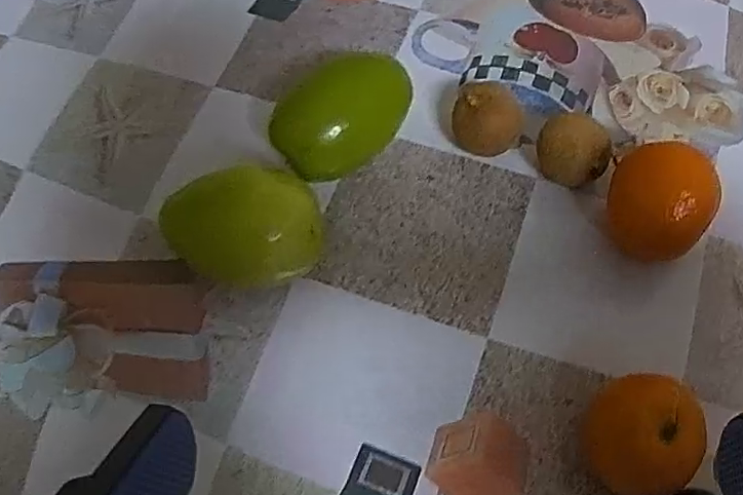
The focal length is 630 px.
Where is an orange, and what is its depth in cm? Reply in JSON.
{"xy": [664, 198], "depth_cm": 18.6}
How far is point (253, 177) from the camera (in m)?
0.18
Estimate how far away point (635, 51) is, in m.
0.25
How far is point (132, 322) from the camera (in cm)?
19.5
